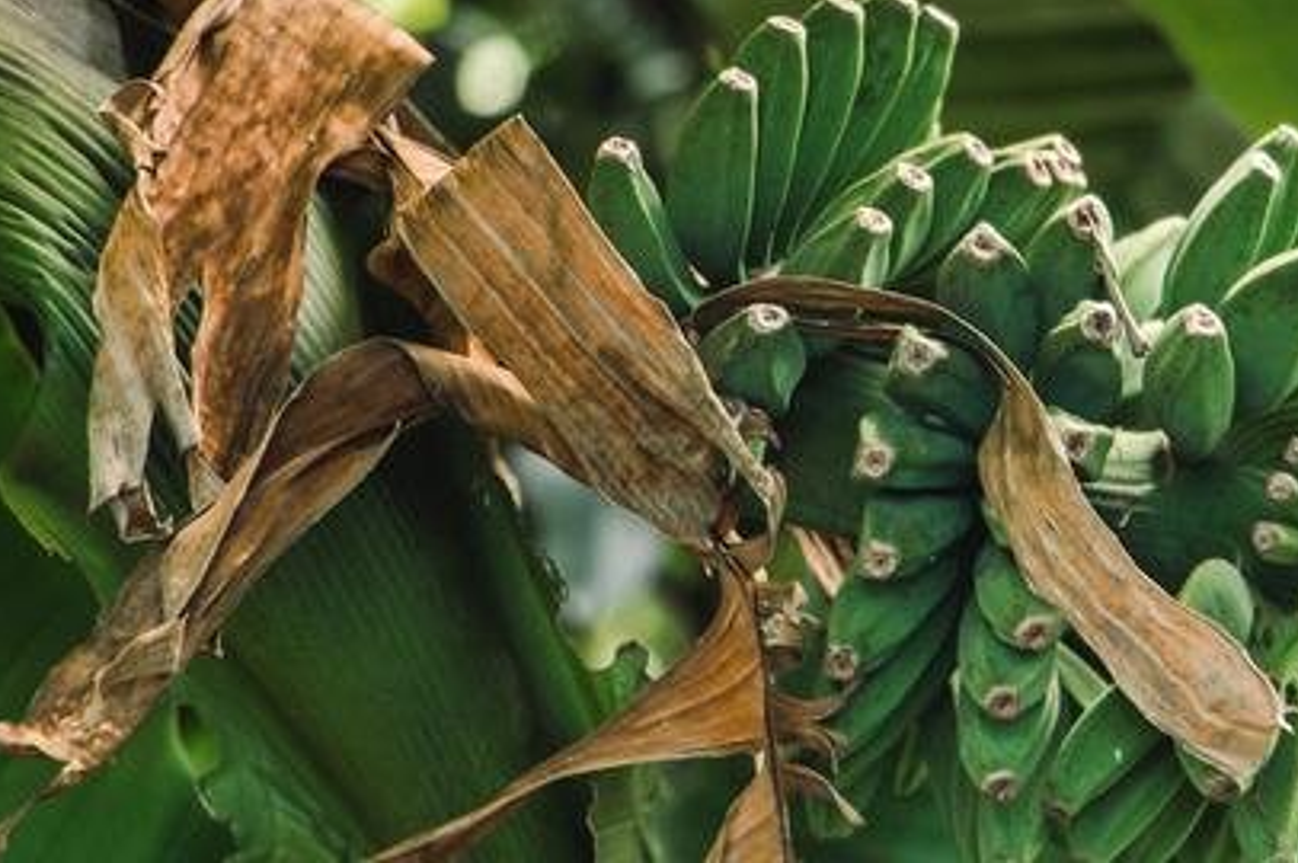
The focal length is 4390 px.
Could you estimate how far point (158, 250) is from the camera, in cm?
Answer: 168.9 centimeters
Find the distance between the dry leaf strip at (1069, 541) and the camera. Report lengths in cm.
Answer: 168.1 centimeters
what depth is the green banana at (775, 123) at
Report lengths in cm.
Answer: 185.3 centimeters
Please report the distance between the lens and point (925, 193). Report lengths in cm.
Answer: 179.5 centimeters
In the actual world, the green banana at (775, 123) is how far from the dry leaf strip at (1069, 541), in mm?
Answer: 269 millimeters
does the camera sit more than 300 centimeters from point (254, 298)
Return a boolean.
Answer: false
